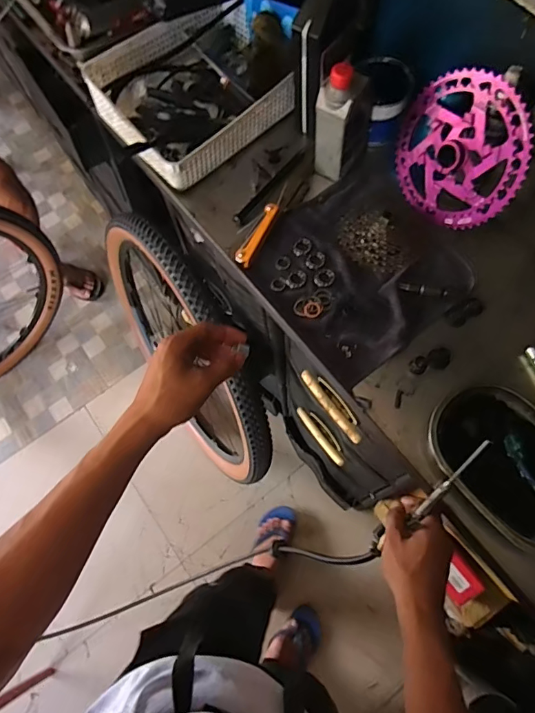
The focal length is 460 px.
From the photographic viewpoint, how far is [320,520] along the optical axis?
1.322 meters

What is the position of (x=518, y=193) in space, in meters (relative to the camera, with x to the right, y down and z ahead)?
(0.342, -0.223, 0.618)

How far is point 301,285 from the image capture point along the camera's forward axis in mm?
678

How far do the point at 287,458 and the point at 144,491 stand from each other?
1.451ft

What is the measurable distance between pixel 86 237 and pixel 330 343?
142.4cm

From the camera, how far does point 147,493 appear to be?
1.393 metres

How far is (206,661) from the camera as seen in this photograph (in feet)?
1.777

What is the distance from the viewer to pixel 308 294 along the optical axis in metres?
0.671

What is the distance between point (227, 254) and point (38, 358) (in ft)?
3.715

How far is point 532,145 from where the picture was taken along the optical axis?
0.566 m

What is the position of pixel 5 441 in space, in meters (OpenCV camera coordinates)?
(-0.841, 0.273, 1.486)

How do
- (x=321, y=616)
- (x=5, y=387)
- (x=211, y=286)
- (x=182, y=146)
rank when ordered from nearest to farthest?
(x=182, y=146) → (x=211, y=286) → (x=321, y=616) → (x=5, y=387)

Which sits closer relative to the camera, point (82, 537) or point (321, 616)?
point (82, 537)

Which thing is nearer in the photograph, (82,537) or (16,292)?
(82,537)

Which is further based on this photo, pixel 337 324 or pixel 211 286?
pixel 211 286

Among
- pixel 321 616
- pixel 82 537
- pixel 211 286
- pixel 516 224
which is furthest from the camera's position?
pixel 321 616

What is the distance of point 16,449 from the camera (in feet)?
4.846

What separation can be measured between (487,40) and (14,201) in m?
1.200

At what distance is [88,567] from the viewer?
1306 millimetres

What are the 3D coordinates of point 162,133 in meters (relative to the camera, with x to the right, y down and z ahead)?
(-0.158, -0.336, 0.690)

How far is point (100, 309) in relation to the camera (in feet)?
5.379

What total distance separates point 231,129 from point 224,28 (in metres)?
0.274

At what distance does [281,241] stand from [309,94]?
0.740 feet
